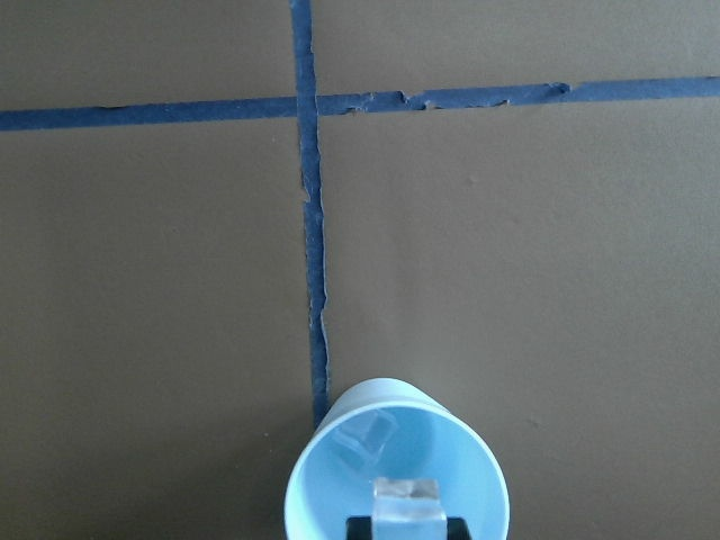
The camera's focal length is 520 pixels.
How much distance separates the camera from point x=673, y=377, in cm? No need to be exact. 26 cm
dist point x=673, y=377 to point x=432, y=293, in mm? 129 mm
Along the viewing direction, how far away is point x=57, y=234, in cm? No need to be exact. 25 cm
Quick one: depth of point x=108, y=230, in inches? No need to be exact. 10 in
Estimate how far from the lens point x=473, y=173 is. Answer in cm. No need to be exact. 26 cm
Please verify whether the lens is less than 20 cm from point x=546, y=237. no
